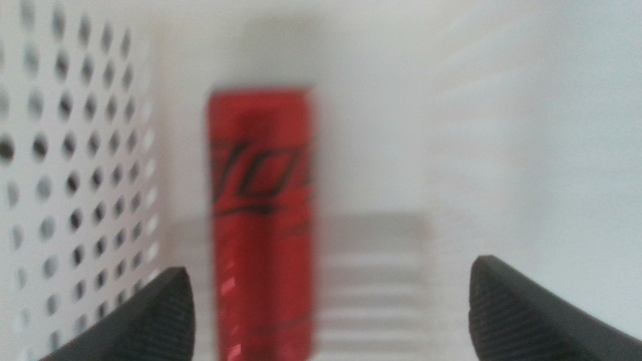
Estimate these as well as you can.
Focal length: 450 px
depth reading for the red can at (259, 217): 19.6 centimeters.
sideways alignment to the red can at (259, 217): Left by 3.0 centimeters.
